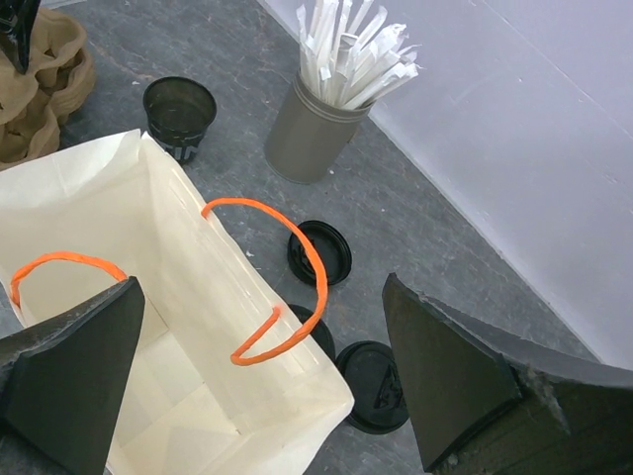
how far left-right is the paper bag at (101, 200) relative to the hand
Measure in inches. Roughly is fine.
left 4 inches
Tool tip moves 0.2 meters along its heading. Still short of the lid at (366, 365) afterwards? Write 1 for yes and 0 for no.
0
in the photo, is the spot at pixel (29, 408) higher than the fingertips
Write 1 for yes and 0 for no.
0
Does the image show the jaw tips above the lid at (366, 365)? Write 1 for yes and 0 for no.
1
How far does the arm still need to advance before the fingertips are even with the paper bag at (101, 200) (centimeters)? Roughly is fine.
around 12 centimeters
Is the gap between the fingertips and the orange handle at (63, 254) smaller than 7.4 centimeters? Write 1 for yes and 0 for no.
0
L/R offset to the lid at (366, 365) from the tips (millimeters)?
right 101 millimeters
